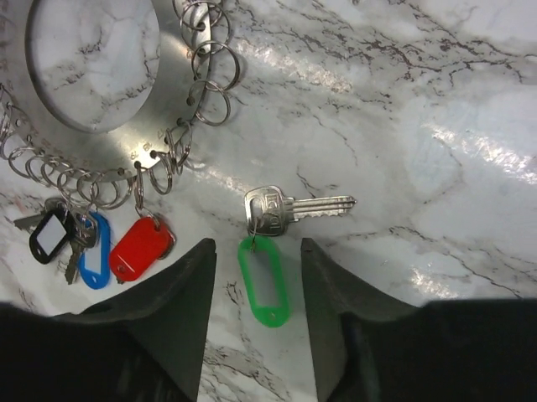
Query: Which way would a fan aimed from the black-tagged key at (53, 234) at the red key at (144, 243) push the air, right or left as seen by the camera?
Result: right
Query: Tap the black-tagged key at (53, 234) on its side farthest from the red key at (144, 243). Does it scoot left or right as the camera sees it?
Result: right
